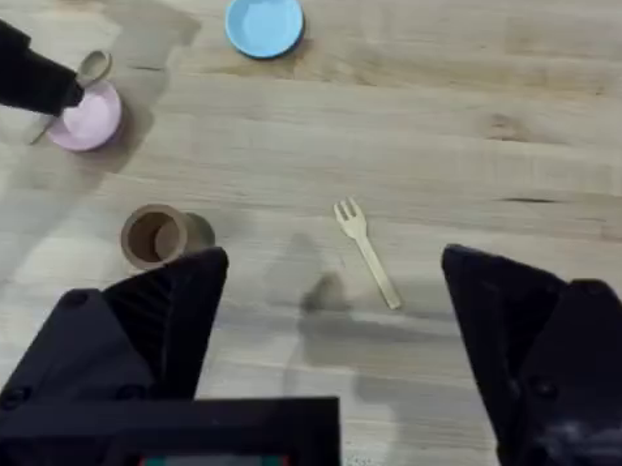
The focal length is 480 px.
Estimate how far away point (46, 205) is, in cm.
47.1
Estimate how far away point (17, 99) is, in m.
0.331
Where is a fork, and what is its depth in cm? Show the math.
Location: (367, 251)
Endpoints: (341, 201), (401, 306)
Size in pixels = √((401 − 341)² + (306 − 201)²) = 121 px
Physical size ≈ 11.3 cm
Depth = focal length × physical size / size in pixels = 480 × 11.3 / 121 = 44.8 cm
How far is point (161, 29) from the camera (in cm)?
49.5
